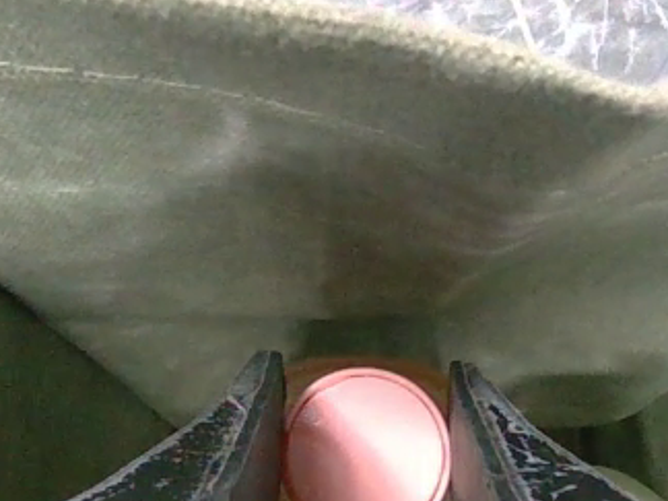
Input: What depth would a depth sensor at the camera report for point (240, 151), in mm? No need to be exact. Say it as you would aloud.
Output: one hundred three millimetres
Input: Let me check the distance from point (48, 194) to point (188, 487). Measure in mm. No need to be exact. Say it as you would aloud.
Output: fifty millimetres
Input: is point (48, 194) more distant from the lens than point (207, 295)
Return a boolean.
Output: false
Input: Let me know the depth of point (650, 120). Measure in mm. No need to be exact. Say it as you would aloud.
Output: sixty-five millimetres
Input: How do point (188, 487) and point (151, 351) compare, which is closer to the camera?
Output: point (188, 487)
